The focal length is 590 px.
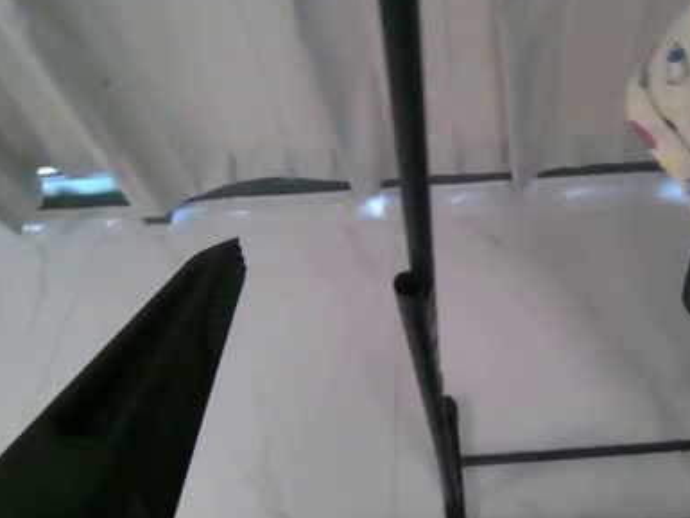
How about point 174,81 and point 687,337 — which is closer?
point 687,337

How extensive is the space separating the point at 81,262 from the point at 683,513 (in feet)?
4.843

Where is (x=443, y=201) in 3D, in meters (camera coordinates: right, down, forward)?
(0.255, -0.145, 1.473)

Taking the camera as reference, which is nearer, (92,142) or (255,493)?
(255,493)

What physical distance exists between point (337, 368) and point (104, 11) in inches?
33.67

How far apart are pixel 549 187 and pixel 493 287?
1.089 feet

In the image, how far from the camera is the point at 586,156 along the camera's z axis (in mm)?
1413

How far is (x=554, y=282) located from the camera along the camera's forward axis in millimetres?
1298

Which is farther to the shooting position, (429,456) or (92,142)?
(92,142)

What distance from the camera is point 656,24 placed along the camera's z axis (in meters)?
1.125

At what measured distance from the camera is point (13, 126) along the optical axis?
4.895ft

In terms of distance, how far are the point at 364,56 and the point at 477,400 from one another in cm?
77.1

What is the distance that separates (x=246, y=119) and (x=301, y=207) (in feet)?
0.851

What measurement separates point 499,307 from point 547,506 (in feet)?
1.425

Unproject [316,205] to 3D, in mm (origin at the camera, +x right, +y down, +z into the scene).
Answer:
(-67, -138, 1542)

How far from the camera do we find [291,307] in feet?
4.551

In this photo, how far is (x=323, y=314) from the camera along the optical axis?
136.0 cm

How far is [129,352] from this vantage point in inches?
6.75

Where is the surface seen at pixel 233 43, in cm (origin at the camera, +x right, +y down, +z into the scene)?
(-22.3, -44.4, 125.0)

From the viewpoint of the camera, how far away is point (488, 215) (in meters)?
1.431

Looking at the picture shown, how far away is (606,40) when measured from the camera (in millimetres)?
1174
